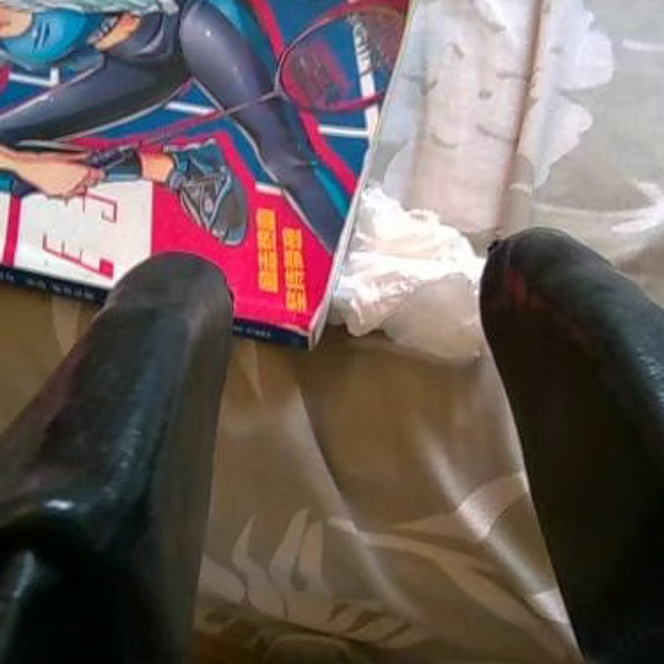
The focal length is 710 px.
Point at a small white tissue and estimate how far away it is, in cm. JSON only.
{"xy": [411, 271], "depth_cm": 21.3}
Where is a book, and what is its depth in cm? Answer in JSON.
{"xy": [25, 112], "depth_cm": 23.6}
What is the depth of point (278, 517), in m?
0.22
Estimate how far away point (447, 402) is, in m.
0.21
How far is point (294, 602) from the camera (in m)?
0.26
